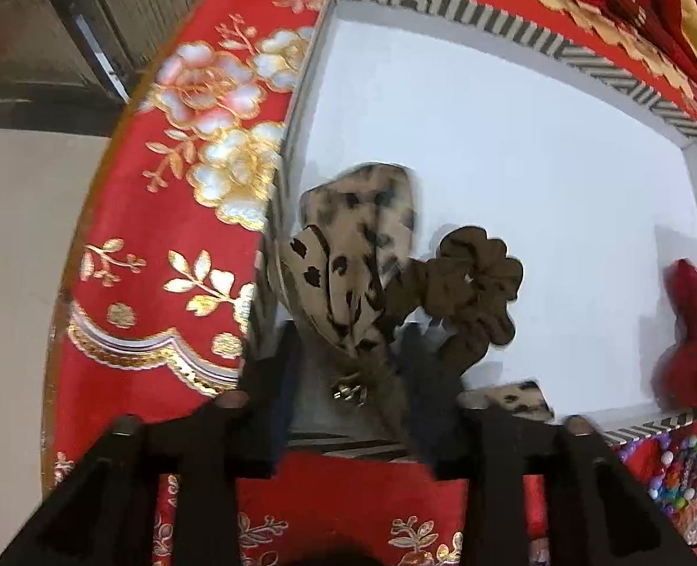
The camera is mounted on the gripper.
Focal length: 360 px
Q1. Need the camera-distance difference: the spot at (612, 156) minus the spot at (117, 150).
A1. The front-to-back separation from the spot at (117, 150) back to the spot at (612, 156) is 46 millimeters.

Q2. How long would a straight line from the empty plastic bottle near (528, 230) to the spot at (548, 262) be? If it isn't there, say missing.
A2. missing

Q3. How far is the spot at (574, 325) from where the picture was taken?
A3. In camera coordinates, the spot at (574, 325) has a depth of 162 millimeters.

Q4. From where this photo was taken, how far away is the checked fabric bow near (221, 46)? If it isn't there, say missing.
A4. missing

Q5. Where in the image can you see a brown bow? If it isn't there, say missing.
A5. (476, 287)

